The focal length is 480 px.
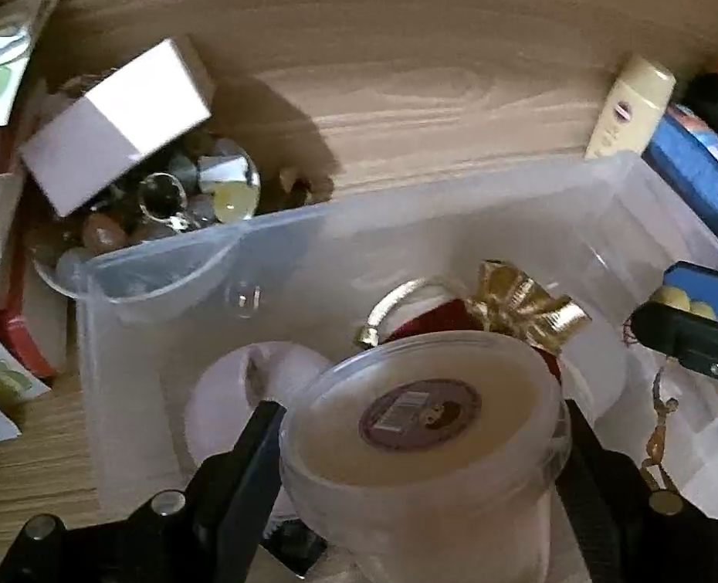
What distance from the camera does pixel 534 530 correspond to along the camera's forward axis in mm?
92

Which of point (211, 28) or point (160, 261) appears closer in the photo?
point (160, 261)

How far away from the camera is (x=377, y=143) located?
0.28 meters

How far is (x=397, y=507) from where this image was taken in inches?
3.12

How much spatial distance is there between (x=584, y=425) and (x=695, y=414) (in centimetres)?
16.6

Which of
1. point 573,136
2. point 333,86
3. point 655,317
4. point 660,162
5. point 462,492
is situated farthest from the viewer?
point 573,136

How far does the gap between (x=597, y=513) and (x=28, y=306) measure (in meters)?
0.20

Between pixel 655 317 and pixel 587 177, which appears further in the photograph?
pixel 587 177

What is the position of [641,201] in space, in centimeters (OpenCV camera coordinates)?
(14.6, -4.7, 21.3)

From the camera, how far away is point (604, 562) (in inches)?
2.52

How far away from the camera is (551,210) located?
22.1 cm

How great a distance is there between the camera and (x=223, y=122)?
0.775ft

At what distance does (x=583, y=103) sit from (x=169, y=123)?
0.30m

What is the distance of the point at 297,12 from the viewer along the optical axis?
8.01 inches

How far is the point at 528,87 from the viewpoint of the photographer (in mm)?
285

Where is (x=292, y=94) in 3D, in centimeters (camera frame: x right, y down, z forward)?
(-3.8, -10.5, 23.9)

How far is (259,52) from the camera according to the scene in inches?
8.43

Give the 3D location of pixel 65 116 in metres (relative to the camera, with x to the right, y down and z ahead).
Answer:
(-0.107, -0.061, 0.138)

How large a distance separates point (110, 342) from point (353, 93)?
18.5cm

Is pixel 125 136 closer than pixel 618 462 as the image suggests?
No

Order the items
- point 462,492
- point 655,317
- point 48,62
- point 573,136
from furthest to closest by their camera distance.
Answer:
1. point 573,136
2. point 48,62
3. point 655,317
4. point 462,492

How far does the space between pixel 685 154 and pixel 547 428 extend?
0.29 meters

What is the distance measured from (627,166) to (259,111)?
0.20 metres
